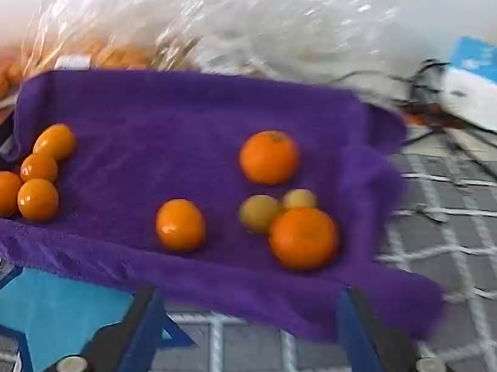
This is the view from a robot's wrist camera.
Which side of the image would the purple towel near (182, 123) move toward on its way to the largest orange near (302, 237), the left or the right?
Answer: right
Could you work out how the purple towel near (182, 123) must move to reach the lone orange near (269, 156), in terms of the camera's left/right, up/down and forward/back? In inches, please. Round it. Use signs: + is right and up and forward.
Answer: [+3, -2, -3]
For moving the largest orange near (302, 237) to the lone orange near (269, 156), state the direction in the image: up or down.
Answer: up
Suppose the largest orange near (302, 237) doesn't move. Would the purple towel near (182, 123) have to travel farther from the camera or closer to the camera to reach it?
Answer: closer
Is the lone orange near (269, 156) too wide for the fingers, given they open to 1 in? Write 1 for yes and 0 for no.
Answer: 1
